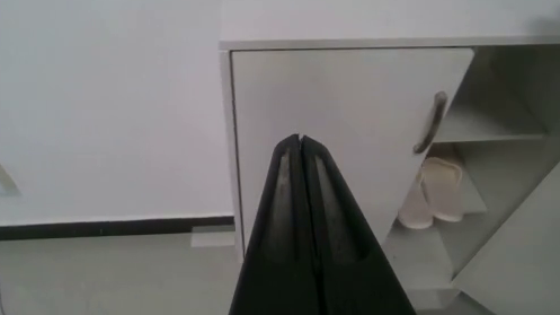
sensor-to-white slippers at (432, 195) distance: 77.0 cm.
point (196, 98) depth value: 73.7 cm.
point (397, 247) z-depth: 94.3 cm.
